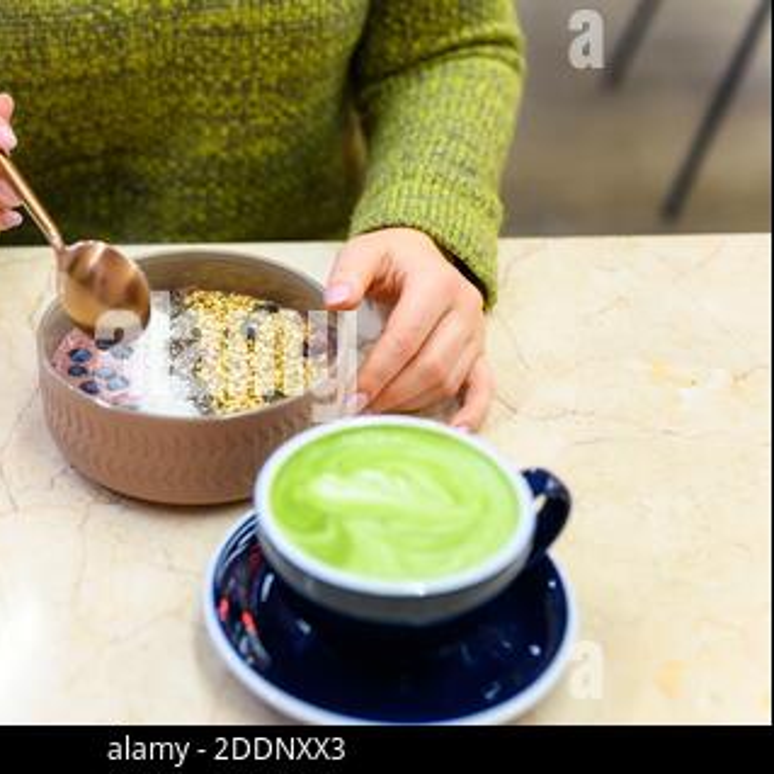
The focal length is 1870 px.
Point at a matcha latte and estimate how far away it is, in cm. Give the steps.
Location: (394, 503)
Opposite edges: (270, 491), (518, 513)
Span in pixels = √((518 - 270)² + (513 - 491)²) = 249 px
Actual span ≈ 10.2 cm
Distance = focal length · actual span / span in pixels = 1870 · 10.2 / 249 = 76.6 cm
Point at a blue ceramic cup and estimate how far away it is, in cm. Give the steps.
Location: (413, 593)
Opposite edges: (265, 554), (561, 530)
Span in pixels = √((561 - 265)² + (554 - 530)²) = 297 px
Actual span ≈ 11.8 cm
Distance = focal length · actual span / span in pixels = 1870 · 11.8 / 297 = 74.3 cm
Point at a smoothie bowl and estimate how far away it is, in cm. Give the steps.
Location: (190, 379)
Opposite edges: (59, 447), (333, 316)
Span in pixels = √((333 - 59)² + (447 - 316)²) = 304 px
Actual span ≈ 14.5 cm
Distance = focal length · actual span / span in pixels = 1870 · 14.5 / 304 = 89.2 cm
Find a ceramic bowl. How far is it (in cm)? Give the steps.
Location: (178, 437)
Opposite edges: (95, 481), (304, 275)
Span in pixels = √((304 - 95)² + (481 - 275)²) = 293 px
Actual span ≈ 13.4 cm
Distance = focal length · actual span / span in pixels = 1870 · 13.4 / 293 = 85.5 cm
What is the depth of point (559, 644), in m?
0.78
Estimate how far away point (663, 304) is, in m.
1.01
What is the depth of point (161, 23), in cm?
107.8
